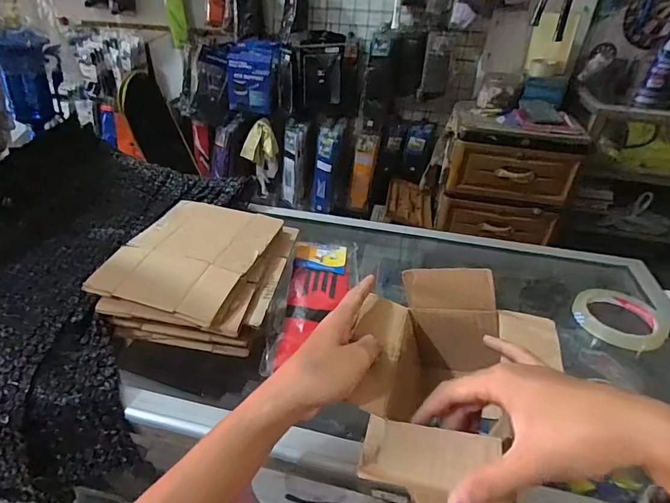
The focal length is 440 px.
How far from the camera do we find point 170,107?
2.037 m

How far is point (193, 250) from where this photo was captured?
1.682 ft

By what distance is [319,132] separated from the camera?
1930mm

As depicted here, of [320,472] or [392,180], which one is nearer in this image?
[320,472]

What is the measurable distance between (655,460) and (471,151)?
4.686 ft

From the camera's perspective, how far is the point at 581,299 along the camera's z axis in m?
0.598

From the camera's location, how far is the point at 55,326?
447 millimetres

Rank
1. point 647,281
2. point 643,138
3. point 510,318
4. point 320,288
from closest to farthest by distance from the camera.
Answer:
point 510,318 < point 320,288 < point 647,281 < point 643,138

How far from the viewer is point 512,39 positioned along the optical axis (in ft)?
5.691

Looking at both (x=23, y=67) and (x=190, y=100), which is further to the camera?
(x=190, y=100)

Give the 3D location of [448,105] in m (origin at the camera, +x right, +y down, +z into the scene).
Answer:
(0.468, -0.608, 1.886)

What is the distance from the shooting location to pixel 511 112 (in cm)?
166.8

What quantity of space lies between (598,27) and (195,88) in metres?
1.564

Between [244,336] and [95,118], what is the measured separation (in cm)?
208.0

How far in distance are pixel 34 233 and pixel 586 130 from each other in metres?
1.673

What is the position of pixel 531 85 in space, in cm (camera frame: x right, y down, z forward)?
(72.4, -61.6, 171.1)

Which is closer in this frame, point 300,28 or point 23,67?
point 23,67

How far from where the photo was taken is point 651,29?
66.89 inches

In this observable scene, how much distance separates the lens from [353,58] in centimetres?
189.7

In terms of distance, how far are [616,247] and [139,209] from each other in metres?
1.933

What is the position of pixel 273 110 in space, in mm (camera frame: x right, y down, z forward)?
(-275, -617, 1908)

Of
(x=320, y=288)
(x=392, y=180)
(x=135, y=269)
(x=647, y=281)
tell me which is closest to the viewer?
(x=135, y=269)

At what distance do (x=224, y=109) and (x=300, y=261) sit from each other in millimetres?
1436
